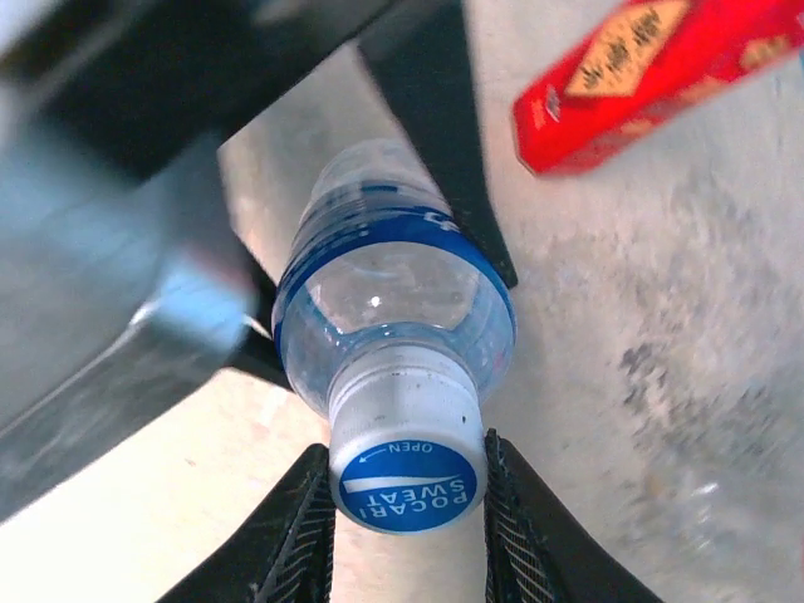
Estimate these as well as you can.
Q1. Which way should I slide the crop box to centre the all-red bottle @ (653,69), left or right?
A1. Right

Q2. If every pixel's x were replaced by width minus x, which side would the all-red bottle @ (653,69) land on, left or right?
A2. Left

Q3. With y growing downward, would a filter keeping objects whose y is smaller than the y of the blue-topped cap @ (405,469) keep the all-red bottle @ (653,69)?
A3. Yes

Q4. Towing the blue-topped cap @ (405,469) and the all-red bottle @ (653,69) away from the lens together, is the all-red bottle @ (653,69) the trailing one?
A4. No

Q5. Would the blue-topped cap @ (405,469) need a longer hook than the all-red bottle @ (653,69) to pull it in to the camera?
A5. No

